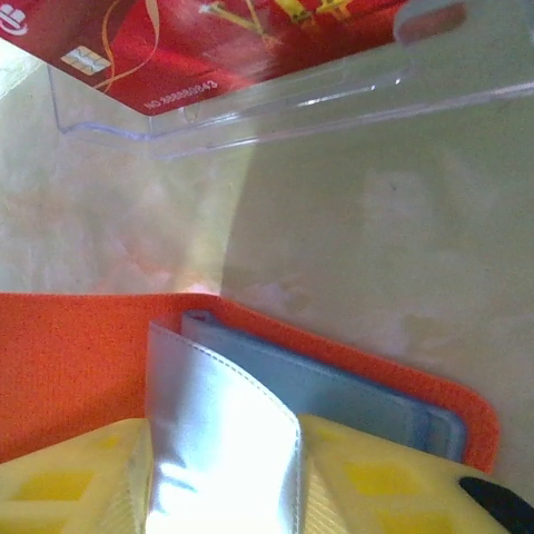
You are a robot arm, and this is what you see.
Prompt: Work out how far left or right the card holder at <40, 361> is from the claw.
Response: left 4.8 centimetres

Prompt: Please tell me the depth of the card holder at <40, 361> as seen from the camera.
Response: 11.9 centimetres

